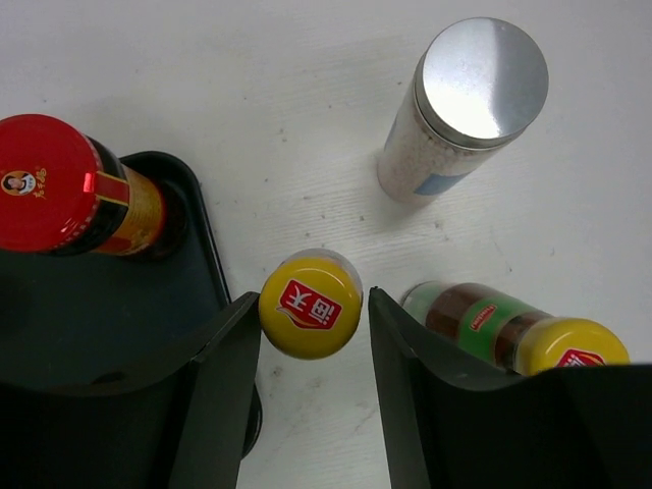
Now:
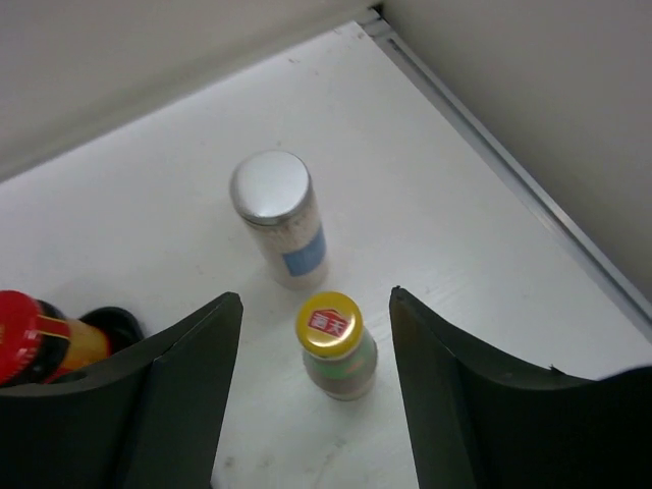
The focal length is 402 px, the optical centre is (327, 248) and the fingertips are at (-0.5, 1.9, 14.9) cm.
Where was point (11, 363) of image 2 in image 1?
[59, 233]
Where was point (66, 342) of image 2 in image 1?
[125, 209]
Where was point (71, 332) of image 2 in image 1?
[130, 196]
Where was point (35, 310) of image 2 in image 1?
[93, 163]
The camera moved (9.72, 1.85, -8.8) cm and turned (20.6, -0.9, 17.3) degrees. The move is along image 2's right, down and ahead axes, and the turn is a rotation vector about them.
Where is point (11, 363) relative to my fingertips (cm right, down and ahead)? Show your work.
In image 1: (59, 233)
Lens distortion: small
Without the rotation = (59, 233) rotated by (-20.6, 0.9, -17.3) degrees = (75, 468)
Shift in y = 468 - 363 = 105 px
Pixels from centre = 468 - 248 = 220 px
Depth = (focal length * move down - pixels from centre * move ahead) / shift = (402 * 1.85 - 220 * (-8.8)) / 105 = (743.7 - (-1936)) / 105 = 2679.7 / 105 = 25.5 cm
Right of the camera ~ -20.4 cm
Down from the camera ~ 7.4 cm
From the fingertips = (right, down, depth) - fingertips = (-20.4, 7.4, 25.5) - (-0.5, 1.9, 14.9) = (-19.9, 5.5, 10.6) cm
Between the fingers? no
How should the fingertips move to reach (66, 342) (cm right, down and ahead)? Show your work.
In image 1: (125, 209)
Lens distortion: small
Without the rotation = (125, 209) rotated by (-20.6, 0.9, -17.3) degrees = (141, 419)
Shift in y = 419 - 342 = 77 px
Pixels from centre = 419 - 248 = 171 px
Depth = (focal length * move down - pixels from centre * move ahead) / shift = (402 * 1.85 - 171 * (-8.8)) / 77 = (743.7 - (-1504.8)) / 77 = 2248.5 / 77 = 29.2 cm
Right of the camera ~ -19.3 cm
Down from the camera ~ 7.0 cm
From the fingertips = (right, down, depth) - fingertips = (-19.3, 7.0, 29.2) - (-0.5, 1.9, 14.9) = (-18.8, 5.1, 14.3) cm
Between the fingers? no
